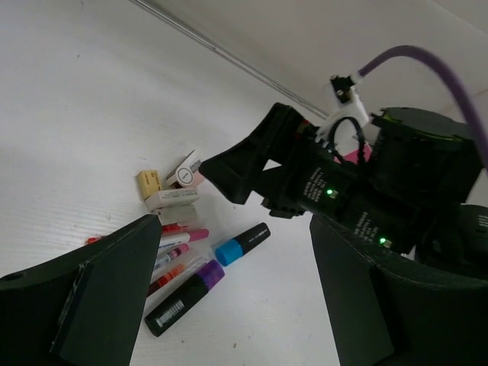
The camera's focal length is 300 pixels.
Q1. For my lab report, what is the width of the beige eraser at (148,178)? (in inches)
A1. Around 1.0 inches across.

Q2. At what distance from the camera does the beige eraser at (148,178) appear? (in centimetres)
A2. It's 34.8 centimetres away.

